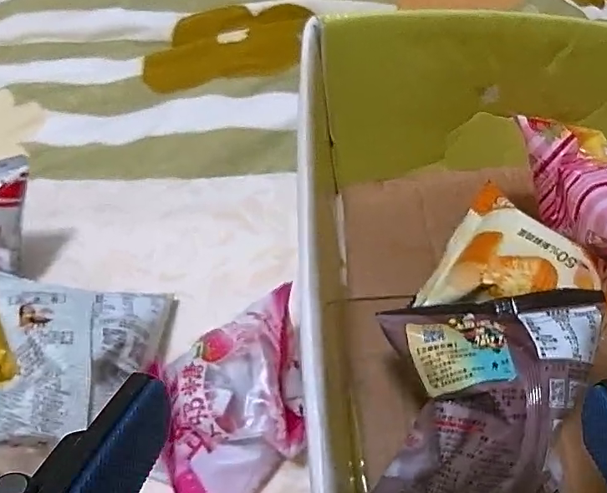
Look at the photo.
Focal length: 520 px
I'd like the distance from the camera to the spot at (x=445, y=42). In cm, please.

approx. 29.9 cm

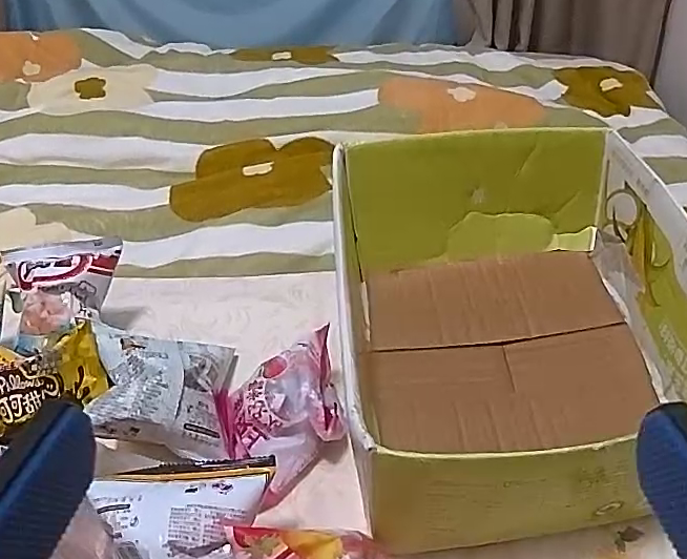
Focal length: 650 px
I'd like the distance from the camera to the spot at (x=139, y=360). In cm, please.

approx. 43.6 cm

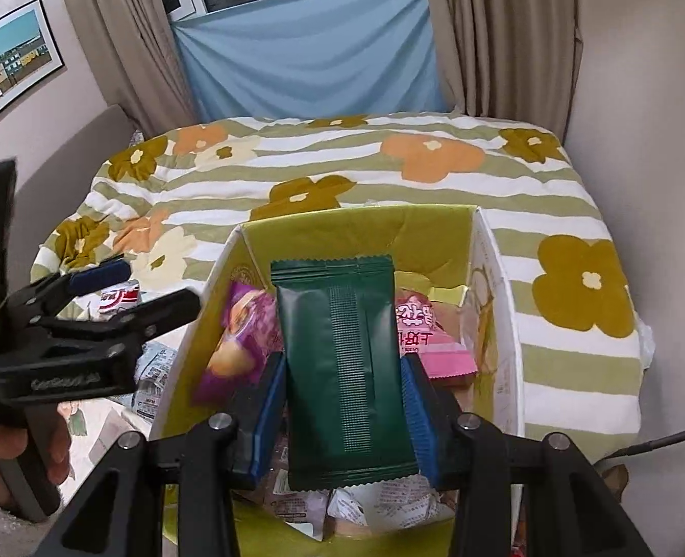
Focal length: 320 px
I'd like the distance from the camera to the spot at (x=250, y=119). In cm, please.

approx. 126.5 cm

